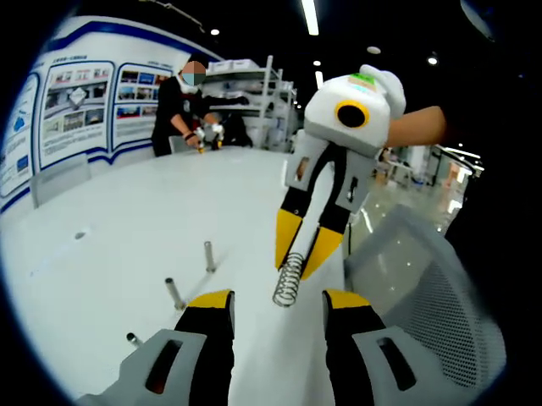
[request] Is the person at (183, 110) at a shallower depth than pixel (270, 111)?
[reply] yes
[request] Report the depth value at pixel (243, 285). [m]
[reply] 0.261 metres
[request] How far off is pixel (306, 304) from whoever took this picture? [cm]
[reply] 24.0 centimetres
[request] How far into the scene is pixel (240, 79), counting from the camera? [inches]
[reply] 91.8 inches
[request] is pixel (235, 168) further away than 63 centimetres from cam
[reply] yes
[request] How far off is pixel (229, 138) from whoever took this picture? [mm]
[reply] 2216 millimetres
